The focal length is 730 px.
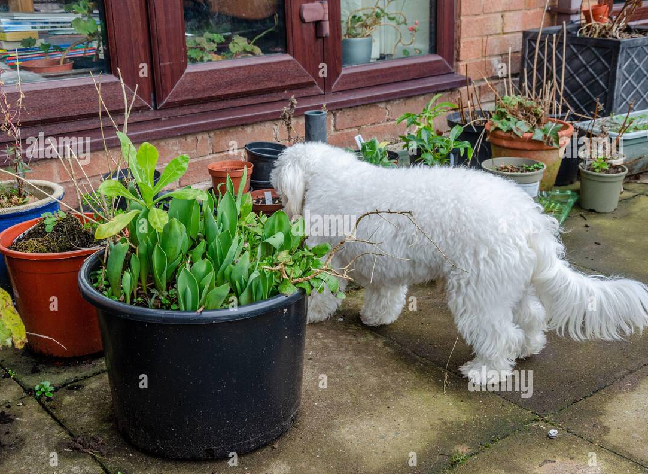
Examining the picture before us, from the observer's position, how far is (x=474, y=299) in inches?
124

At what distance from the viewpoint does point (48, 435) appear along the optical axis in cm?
290

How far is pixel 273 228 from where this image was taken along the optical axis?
9.30ft

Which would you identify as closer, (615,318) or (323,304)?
(615,318)

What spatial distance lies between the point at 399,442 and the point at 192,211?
1218 mm

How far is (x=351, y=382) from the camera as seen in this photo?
3.31 meters

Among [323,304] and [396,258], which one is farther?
[323,304]

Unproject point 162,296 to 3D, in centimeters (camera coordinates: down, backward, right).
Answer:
(22, -266, -59)

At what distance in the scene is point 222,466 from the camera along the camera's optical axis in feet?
8.96

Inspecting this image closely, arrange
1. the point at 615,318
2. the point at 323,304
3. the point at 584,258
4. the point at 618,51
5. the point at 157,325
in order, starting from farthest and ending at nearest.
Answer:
1. the point at 618,51
2. the point at 584,258
3. the point at 323,304
4. the point at 615,318
5. the point at 157,325

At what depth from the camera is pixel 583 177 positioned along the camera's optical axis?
17.0 feet

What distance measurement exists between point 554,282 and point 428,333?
0.85 metres

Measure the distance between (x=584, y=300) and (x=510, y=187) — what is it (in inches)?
23.2

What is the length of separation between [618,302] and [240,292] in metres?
1.61

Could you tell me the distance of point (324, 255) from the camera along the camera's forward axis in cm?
294

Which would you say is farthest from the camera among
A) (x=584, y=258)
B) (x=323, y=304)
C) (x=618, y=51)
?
(x=618, y=51)

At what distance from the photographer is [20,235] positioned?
343 cm

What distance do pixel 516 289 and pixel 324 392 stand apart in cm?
95

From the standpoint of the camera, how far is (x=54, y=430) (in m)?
2.93

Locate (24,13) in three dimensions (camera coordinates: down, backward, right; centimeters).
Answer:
(-129, -425, -173)

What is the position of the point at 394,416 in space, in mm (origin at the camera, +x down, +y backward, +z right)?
(756, -3053, 298)

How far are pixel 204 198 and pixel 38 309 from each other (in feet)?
3.70

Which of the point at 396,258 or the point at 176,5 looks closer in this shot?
the point at 396,258
